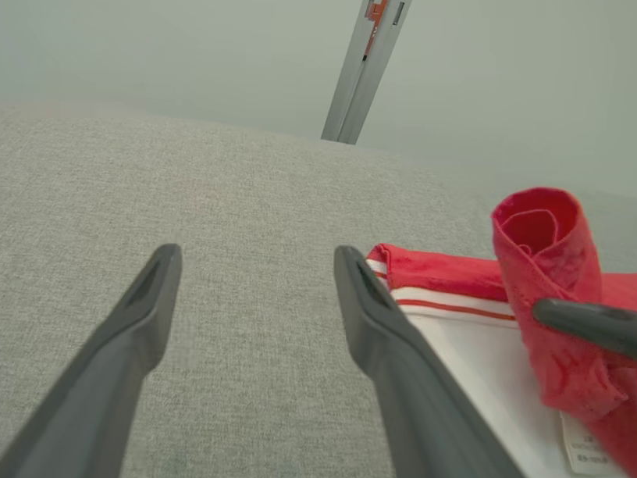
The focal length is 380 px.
The spot at <554, 276> is how far from the camera in inches?
Answer: 7 inches
Does the gap between the lens and the spot at <161, 304> exceed 6 inches? Write 1 for yes and 0 for no.
Answer: 0
The spot at <161, 304> and the spot at <554, 276>: distance in inches?
Answer: 7 inches
Range to the spot at <48, 60> in inches?
Answer: 23 inches
